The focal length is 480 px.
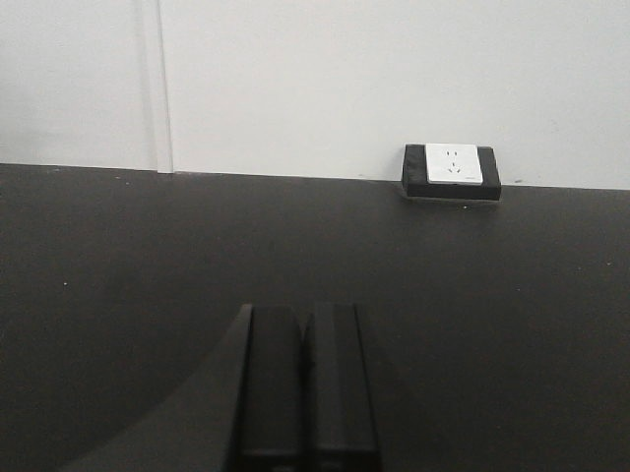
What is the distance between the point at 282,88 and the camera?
0.804 m

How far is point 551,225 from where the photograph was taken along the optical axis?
681 millimetres

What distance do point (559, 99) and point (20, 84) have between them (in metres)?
0.892

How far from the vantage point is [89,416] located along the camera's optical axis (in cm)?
32.9

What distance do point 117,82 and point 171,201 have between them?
0.801ft

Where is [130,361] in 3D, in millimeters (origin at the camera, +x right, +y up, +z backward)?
(-140, -118, -384)

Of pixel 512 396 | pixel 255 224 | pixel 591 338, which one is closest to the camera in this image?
pixel 512 396

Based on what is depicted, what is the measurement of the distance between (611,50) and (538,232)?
335 millimetres

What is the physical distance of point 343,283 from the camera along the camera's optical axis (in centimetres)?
50.9

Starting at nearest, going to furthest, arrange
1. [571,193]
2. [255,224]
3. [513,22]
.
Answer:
1. [255,224]
2. [513,22]
3. [571,193]

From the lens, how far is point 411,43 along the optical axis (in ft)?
2.520

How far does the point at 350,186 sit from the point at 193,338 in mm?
464

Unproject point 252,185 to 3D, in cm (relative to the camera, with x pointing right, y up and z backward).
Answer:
(-9.2, 4.6, -80.7)

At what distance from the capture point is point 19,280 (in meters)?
0.496

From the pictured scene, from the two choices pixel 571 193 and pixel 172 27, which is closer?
pixel 172 27

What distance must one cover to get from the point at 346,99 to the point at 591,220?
41.0cm

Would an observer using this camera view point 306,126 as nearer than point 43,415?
No

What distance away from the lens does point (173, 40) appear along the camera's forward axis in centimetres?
77.8

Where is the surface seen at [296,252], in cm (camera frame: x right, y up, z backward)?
(-1.3, -4.8, -57.8)

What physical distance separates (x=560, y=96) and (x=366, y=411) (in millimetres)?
842

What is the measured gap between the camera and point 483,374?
38.4cm

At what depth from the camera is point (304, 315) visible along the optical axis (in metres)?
0.455

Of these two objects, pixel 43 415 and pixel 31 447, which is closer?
pixel 31 447
